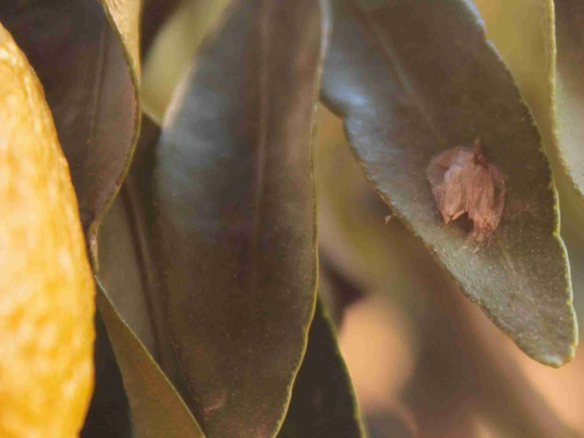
**What's the minimum gripper opening that fits around the brown dried leaf fragment? Use a full sentence.**
The brown dried leaf fragment measures 0.8 cm across.

**Tell me the distance from the camera to the brown dried leaf fragment. Use a full sentence.**
Seen from the camera, the brown dried leaf fragment lies at a depth of 17.2 cm.

**Give me the range from the camera to the green leaf located at <245, 206>. Use a full sentence.**
From the viewpoint of this photo, the green leaf located at <245, 206> is 18.3 cm away.

